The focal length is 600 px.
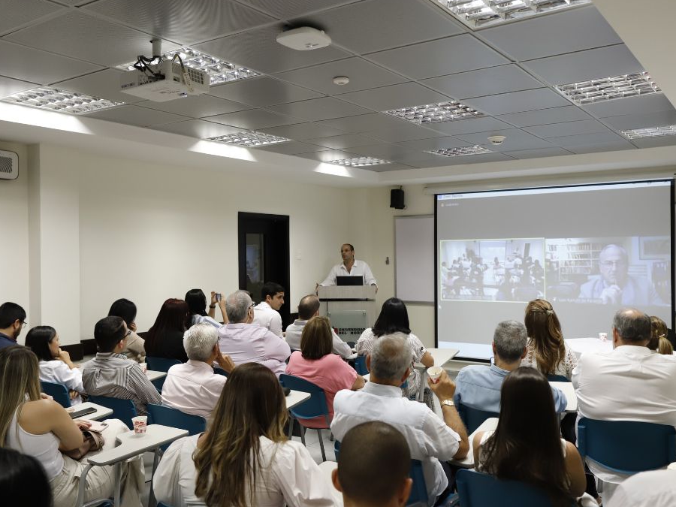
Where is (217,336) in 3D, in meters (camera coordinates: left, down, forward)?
(0.69, 0.48, 3.45)

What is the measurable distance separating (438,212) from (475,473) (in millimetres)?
7337

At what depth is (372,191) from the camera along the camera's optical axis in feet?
32.5

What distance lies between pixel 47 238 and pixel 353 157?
3.68 m

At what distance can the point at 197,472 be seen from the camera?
6.70ft

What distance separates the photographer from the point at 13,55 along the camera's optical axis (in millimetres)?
3531

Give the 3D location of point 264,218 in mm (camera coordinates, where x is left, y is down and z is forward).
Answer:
(1029, -491, 8369)

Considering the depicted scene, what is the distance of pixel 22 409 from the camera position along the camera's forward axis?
2.49 meters

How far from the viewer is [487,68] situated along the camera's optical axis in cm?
392

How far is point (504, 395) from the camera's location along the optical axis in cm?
213

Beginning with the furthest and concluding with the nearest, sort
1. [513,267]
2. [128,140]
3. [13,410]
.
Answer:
[513,267] → [128,140] → [13,410]

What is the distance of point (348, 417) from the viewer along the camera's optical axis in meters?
2.67

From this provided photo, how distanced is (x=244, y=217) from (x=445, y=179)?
119 inches

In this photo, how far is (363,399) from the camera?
8.75 ft

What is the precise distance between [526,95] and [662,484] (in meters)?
3.66

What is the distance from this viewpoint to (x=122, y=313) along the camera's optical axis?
520cm

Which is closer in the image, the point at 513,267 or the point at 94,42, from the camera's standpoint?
the point at 94,42

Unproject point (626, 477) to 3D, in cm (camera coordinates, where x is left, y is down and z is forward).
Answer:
(-152, 117, 319)

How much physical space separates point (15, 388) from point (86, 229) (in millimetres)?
3939

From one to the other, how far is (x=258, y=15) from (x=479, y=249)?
21.4 ft

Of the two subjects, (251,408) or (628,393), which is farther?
(628,393)

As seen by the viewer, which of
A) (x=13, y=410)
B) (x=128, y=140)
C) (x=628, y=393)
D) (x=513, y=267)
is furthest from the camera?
(x=513, y=267)

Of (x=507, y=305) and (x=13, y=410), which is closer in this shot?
(x=13, y=410)
